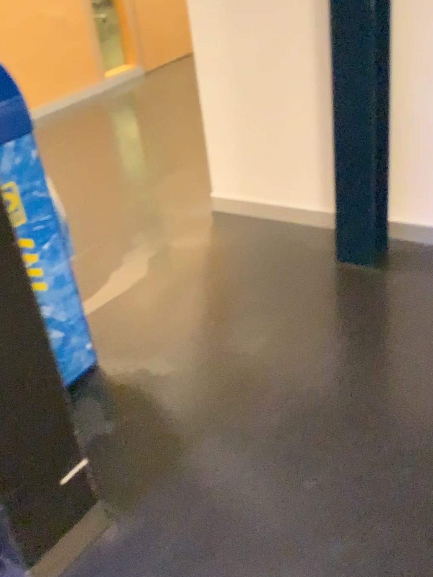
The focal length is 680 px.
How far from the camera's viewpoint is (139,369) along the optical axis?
2321mm

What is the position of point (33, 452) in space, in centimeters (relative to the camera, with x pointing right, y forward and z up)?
(-41, 148, -36)

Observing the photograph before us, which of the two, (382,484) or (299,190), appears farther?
(299,190)

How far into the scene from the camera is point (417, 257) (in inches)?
108

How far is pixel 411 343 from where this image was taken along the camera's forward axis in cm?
224

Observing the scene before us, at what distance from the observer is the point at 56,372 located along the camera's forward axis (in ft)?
5.53

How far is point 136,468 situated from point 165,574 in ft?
1.23

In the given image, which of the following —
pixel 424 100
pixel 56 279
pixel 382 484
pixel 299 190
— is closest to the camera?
pixel 382 484

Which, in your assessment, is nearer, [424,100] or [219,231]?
[424,100]

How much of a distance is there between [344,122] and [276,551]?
1.56 meters

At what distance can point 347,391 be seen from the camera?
82.1 inches

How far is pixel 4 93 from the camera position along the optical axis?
1951 mm

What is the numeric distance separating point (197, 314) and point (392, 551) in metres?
1.22

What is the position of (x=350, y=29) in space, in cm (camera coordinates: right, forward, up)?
(45, 234, 88)

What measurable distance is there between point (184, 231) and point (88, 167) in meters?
1.31

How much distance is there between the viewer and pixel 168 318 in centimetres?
258

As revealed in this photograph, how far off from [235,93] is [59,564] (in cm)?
216

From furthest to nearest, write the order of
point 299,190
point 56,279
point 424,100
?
1. point 299,190
2. point 424,100
3. point 56,279

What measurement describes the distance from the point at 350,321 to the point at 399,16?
43.8 inches

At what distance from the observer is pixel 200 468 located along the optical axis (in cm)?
188

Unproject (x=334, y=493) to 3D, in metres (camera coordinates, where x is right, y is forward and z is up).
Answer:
(0.30, 1.74, -0.53)

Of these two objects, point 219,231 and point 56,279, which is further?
point 219,231

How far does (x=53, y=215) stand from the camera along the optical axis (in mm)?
2117
